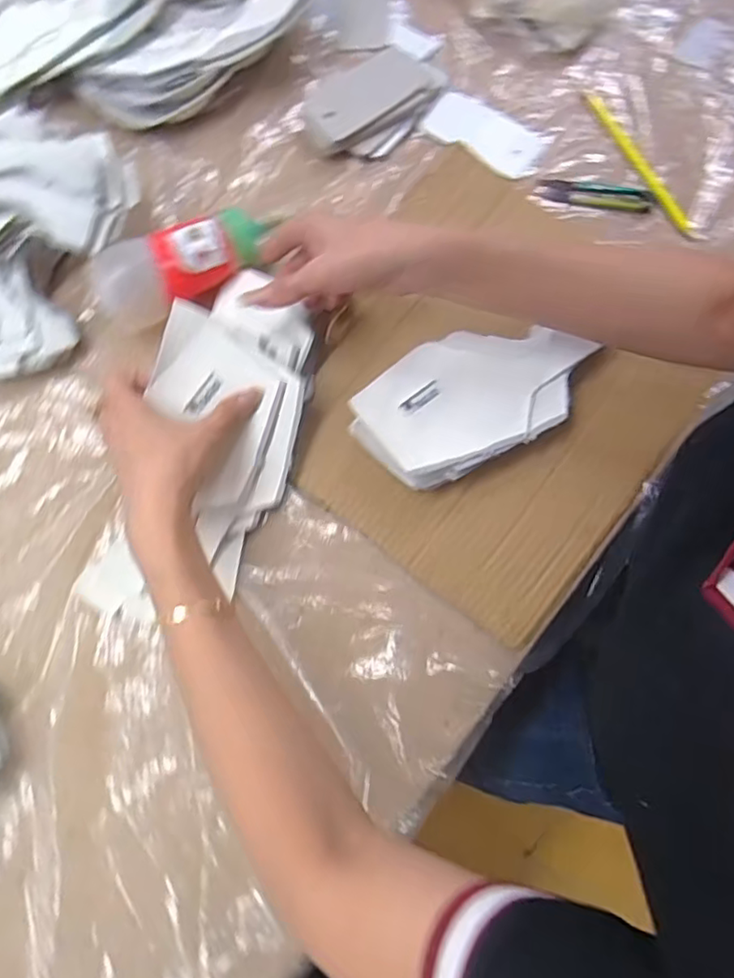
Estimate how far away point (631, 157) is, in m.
0.538
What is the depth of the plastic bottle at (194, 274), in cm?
49.6
